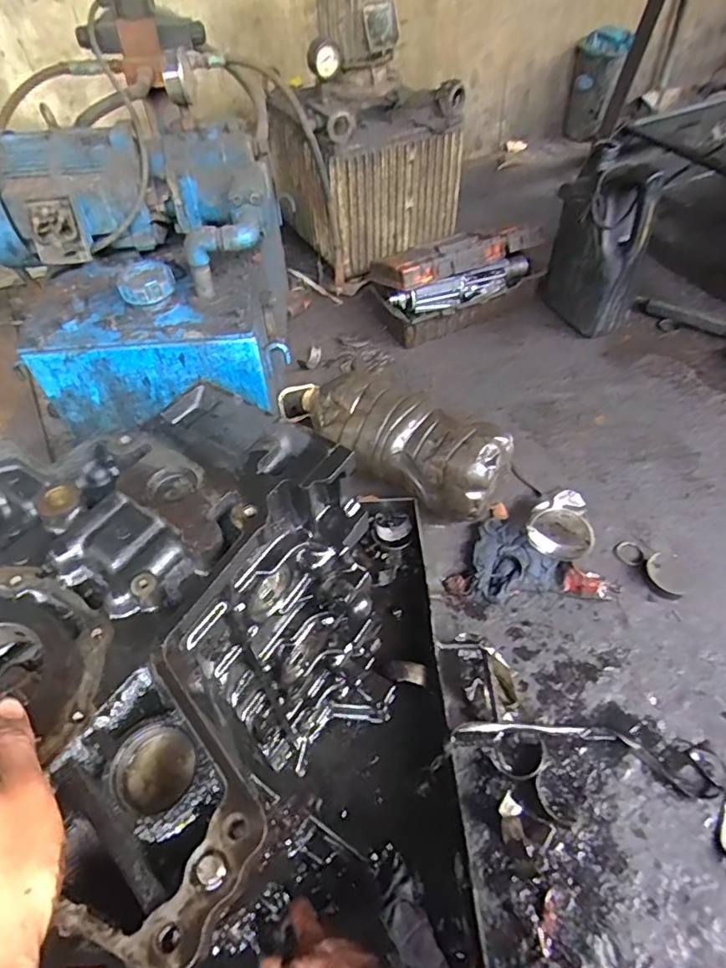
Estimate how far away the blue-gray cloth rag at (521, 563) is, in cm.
89.0
